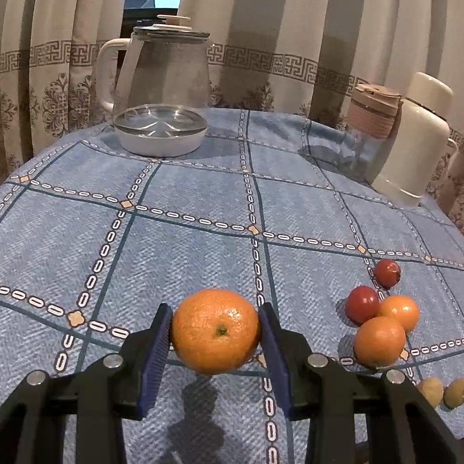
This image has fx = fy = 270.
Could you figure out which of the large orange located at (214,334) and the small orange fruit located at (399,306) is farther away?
the small orange fruit
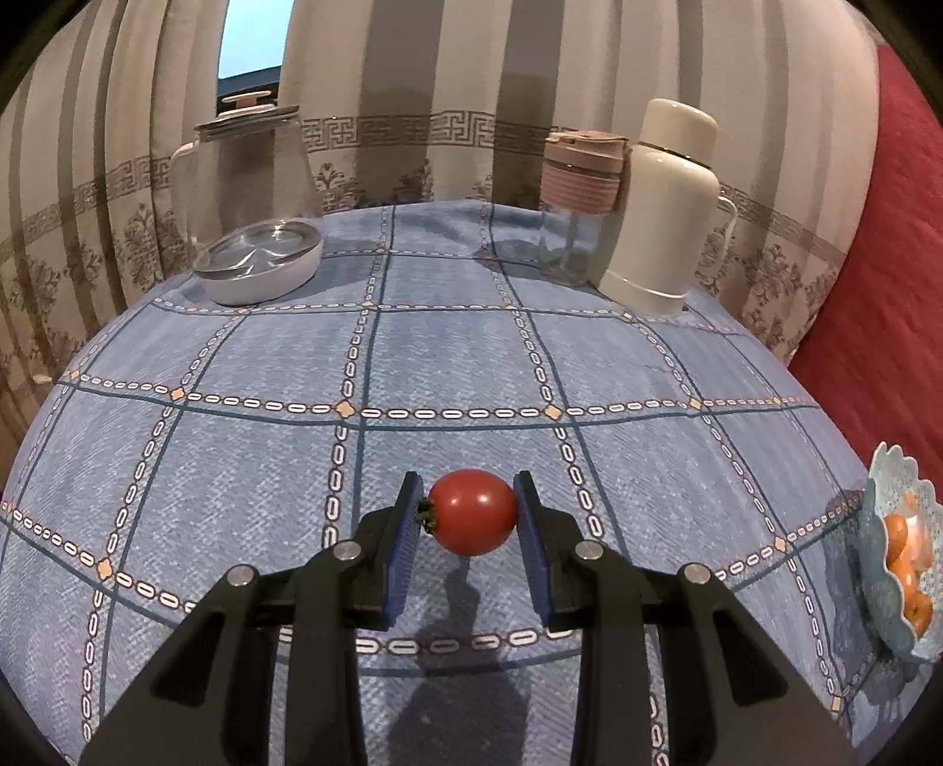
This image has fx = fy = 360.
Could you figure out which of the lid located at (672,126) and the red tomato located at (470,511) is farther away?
the lid
